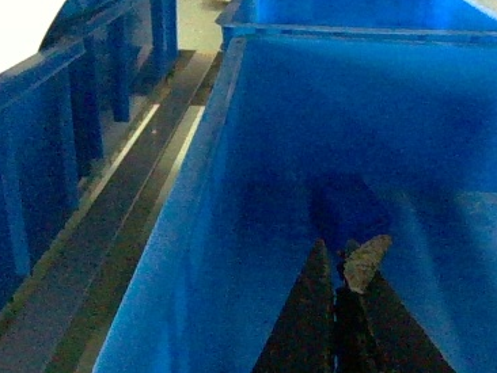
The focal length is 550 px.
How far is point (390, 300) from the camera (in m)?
0.081
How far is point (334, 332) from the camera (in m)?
0.081
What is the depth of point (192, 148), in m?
0.287
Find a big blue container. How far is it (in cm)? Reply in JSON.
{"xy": [348, 7], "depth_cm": 95.5}
